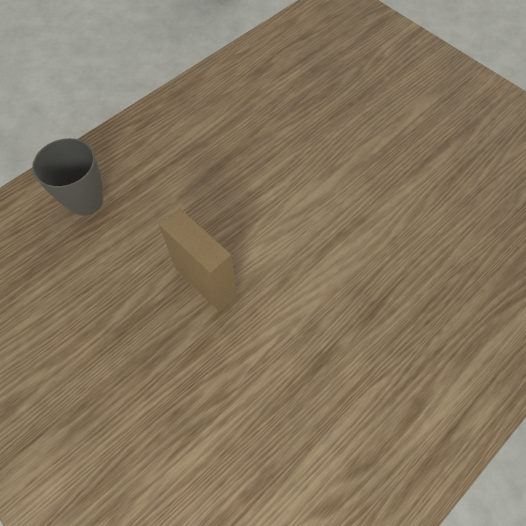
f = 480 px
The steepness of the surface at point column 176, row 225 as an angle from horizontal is 0 deg.
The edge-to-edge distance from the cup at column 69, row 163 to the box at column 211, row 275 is 13.8 cm.
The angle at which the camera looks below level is 63 deg.
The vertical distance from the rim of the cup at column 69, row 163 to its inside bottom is 8.7 cm.
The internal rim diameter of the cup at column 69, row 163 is 7.5 cm.
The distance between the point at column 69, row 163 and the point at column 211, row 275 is 29.9 cm.
